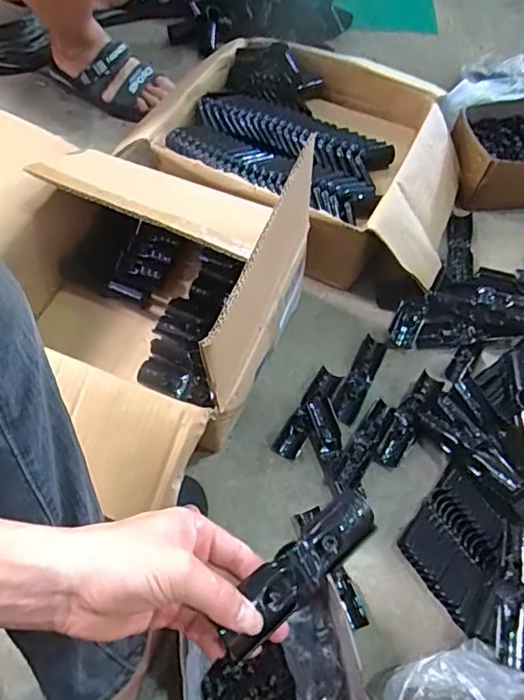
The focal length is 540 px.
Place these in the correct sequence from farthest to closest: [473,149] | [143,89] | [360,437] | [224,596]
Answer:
[143,89]
[473,149]
[360,437]
[224,596]

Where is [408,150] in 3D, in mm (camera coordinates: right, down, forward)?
(201, -273, 741)

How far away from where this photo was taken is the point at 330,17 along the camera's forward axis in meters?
1.015

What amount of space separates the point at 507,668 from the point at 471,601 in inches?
3.03

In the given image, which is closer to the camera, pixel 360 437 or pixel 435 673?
pixel 435 673

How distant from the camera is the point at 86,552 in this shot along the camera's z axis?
295 mm

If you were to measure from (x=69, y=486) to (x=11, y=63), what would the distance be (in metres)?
0.930

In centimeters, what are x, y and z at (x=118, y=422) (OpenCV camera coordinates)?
(-14.6, 7.3, 54.5)

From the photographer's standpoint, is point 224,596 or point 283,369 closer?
point 224,596

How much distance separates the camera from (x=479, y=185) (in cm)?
80.6

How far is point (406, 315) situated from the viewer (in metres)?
0.738

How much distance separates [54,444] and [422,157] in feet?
2.007

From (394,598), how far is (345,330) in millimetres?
331

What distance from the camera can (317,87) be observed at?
2.735 ft

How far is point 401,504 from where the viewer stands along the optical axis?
0.633 meters

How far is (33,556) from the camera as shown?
11.43 inches

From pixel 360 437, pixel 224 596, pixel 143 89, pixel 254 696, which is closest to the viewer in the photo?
pixel 224 596

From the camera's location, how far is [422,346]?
740mm

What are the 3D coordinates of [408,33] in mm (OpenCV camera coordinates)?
(289, -627, 1072)

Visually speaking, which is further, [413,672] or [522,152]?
[522,152]

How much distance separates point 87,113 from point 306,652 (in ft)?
2.965

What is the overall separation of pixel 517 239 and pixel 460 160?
0.481 feet

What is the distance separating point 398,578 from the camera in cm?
59.7
